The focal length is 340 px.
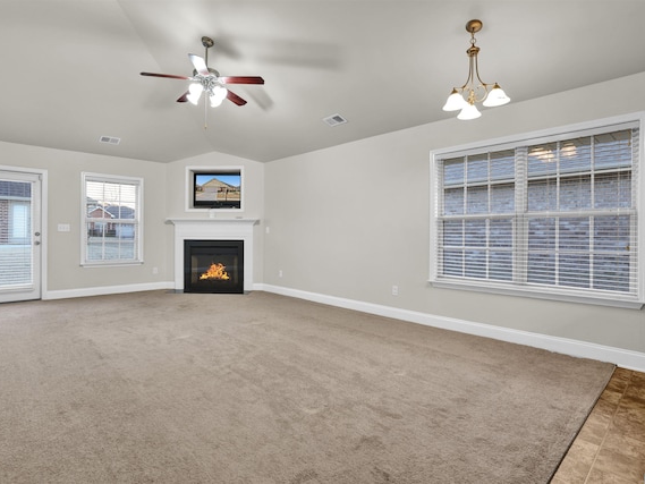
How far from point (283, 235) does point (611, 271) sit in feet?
15.5

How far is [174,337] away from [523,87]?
447cm

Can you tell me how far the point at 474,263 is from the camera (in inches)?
163

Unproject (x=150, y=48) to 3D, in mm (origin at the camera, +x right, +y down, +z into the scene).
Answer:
(-2114, -2373, 4084)

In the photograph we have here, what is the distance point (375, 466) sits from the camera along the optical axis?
1692mm

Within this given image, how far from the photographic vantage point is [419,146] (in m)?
4.49

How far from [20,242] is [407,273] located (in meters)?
6.18

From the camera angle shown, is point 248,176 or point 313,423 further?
point 248,176

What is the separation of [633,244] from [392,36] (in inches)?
113

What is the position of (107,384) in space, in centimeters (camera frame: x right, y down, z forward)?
(-163, 108, 251)

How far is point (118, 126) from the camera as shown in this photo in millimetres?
5382

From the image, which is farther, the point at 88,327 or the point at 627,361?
the point at 88,327

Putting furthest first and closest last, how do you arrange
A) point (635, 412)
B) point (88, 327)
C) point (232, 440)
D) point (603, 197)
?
point (88, 327) → point (603, 197) → point (635, 412) → point (232, 440)

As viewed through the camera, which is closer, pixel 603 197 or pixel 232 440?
pixel 232 440

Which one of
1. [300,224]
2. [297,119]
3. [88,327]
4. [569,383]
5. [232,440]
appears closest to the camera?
[232,440]

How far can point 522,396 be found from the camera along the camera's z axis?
2.50m

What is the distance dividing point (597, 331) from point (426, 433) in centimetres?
234

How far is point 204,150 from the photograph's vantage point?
261 inches

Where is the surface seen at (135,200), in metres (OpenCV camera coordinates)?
(-3.72, -0.83, 6.61)

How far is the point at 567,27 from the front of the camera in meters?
2.78

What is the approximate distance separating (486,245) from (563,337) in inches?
46.0

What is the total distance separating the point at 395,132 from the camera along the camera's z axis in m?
4.73

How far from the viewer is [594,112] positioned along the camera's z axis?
3.28 meters
